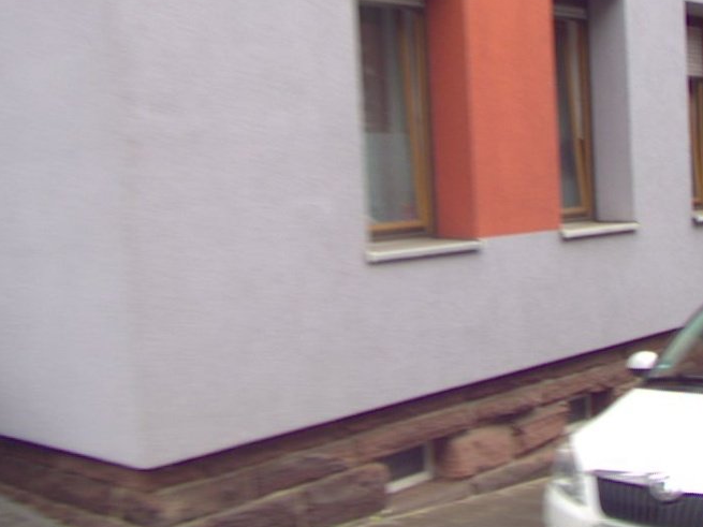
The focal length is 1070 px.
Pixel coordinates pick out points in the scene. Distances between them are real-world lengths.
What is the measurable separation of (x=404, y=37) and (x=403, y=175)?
92cm

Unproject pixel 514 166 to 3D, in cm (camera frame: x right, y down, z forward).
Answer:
(112, -63, 729)

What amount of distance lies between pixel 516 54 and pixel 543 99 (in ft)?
1.32

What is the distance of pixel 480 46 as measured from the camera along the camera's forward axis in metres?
7.00

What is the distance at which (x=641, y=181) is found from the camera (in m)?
8.46

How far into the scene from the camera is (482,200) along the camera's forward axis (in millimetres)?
7035

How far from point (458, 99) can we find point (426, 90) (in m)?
0.26

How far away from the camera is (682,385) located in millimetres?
5105

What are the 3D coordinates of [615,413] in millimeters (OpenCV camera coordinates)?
(1230, 675, 4979)

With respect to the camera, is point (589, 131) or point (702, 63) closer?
point (589, 131)

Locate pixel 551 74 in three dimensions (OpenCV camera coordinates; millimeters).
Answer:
(1653, -1501, 8840)

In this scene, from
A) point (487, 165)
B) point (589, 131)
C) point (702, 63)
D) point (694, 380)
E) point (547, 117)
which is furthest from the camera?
point (702, 63)

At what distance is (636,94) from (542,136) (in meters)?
1.36

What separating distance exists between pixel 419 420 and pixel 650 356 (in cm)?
162

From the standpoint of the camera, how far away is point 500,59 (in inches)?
281

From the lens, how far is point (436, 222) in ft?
23.8

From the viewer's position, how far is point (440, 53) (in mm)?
7138

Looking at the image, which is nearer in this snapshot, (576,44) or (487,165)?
(487,165)

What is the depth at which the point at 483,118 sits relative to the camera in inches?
277

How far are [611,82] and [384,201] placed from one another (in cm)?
232

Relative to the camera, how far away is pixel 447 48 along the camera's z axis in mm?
7095

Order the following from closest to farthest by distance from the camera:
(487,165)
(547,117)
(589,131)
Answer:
1. (487,165)
2. (547,117)
3. (589,131)
